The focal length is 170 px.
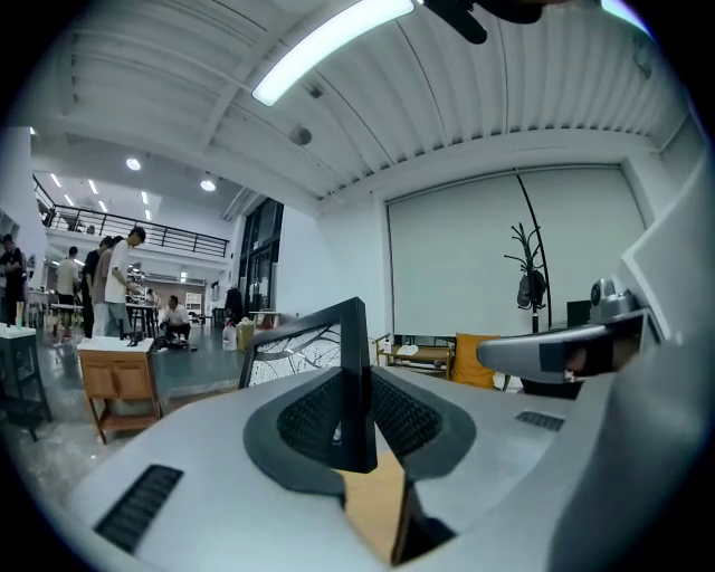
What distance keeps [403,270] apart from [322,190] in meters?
1.808

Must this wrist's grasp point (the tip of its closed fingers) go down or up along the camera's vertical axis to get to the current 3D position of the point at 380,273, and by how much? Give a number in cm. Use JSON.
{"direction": "up", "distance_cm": 20.4}

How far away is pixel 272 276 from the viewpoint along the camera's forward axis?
404.6cm

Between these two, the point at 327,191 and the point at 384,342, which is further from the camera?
the point at 327,191

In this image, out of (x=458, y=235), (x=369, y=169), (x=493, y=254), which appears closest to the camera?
(x=493, y=254)

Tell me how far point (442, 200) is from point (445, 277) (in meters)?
0.998

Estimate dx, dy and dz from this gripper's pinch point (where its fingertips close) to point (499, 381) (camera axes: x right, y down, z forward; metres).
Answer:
(1.388, 0.882, 1.096)

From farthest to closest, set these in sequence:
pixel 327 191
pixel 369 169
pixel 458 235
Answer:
pixel 327 191
pixel 369 169
pixel 458 235

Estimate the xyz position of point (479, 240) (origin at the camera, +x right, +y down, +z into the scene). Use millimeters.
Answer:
(1378, -498, 1600)

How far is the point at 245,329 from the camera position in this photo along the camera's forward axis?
107.38 inches

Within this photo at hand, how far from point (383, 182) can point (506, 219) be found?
156.4 cm

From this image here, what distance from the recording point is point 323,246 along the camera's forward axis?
267.1cm

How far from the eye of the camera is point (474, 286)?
160.4cm

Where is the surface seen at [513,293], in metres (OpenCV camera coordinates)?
(1.609, 0.081, 1.355)

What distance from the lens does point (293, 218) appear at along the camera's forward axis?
3.300 m

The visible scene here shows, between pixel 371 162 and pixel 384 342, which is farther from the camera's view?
pixel 371 162

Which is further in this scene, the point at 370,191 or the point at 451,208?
the point at 370,191

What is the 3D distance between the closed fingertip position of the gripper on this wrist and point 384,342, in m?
1.613

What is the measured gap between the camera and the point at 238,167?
1.568 metres

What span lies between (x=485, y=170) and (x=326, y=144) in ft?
6.250

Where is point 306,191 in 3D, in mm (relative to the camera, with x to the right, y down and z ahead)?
(-798, -1519, 2462)

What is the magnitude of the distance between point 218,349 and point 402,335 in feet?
10.779

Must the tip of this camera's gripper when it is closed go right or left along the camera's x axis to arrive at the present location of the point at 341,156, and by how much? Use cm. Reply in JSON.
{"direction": "left", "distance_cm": 19.3}

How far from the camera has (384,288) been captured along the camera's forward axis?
2.035 metres

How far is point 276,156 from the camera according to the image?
1.691 meters

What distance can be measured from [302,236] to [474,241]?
2760 millimetres

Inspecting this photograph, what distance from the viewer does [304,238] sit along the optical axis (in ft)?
9.808
